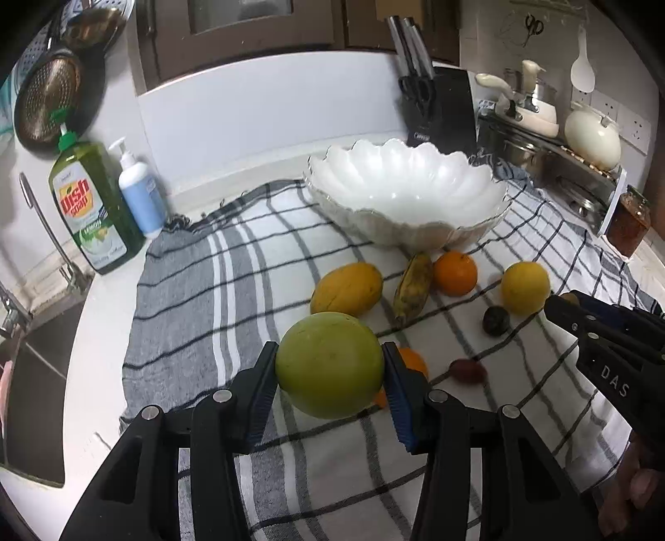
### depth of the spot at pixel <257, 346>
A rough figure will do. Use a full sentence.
The camera is separated from the spot at pixel <257, 346> by 218 mm.

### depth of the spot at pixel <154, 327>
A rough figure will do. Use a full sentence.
The camera is separated from the spot at pixel <154, 327> by 232 mm.

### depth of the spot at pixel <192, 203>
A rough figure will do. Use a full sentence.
The camera is separated from the spot at pixel <192, 203> by 414 mm.

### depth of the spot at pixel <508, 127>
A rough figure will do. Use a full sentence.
The camera is separated from the spot at pixel <508, 127> by 400 mm.

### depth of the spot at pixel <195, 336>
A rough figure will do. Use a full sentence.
The camera is separated from the spot at pixel <195, 336> by 227 mm.

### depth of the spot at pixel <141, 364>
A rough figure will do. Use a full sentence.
The camera is separated from the spot at pixel <141, 364> by 200 mm.

